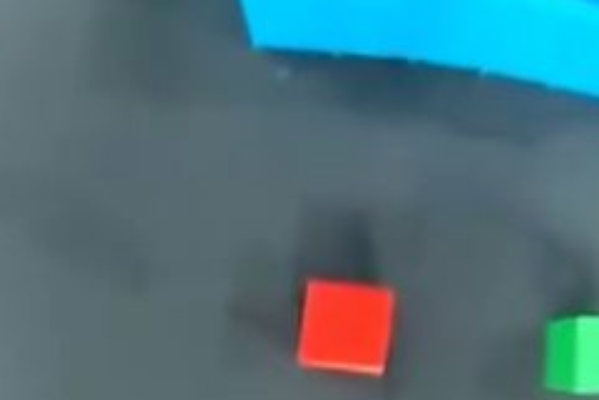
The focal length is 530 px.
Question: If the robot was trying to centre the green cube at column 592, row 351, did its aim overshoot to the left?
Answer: Yes.

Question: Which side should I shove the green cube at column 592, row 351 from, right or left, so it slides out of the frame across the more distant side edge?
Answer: Right.

